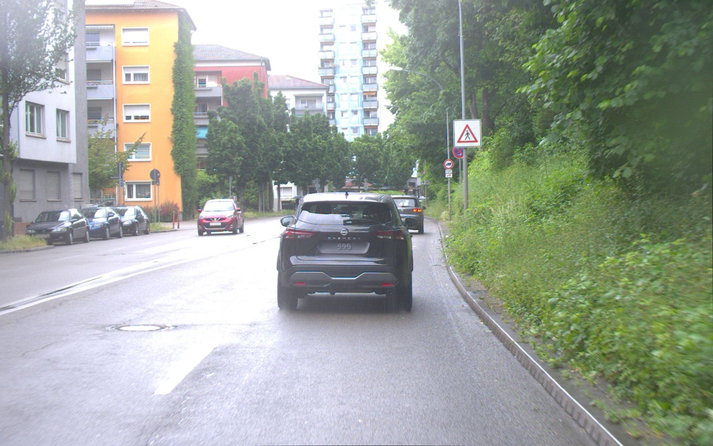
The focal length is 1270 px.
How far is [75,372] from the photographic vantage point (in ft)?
36.0

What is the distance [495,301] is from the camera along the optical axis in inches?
682

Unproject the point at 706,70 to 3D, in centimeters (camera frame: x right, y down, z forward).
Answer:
(285, -119, 1029)

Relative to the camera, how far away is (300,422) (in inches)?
341

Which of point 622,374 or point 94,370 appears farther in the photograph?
point 94,370

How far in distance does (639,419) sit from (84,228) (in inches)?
1665

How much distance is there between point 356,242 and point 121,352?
434 cm

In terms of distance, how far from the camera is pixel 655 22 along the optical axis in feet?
36.7

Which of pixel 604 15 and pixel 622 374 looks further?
pixel 604 15

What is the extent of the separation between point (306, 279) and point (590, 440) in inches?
330

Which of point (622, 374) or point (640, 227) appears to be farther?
point (640, 227)

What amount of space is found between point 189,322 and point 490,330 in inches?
142

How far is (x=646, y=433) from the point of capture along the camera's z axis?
760cm

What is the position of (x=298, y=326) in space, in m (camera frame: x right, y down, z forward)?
(-0.67, 1.28, 15.24)

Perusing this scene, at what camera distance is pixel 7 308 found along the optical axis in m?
17.3

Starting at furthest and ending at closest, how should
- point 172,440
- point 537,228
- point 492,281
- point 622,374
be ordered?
point 537,228
point 492,281
point 622,374
point 172,440

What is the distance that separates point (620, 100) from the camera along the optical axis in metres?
11.2

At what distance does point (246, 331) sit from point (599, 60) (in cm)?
546

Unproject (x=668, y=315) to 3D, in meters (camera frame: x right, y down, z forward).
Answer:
(2.01, 0.62, 8.12)

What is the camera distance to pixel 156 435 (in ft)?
26.4

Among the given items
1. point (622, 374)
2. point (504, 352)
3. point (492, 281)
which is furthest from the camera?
point (492, 281)

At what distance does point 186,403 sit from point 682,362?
4026 mm

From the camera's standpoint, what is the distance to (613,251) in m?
12.3
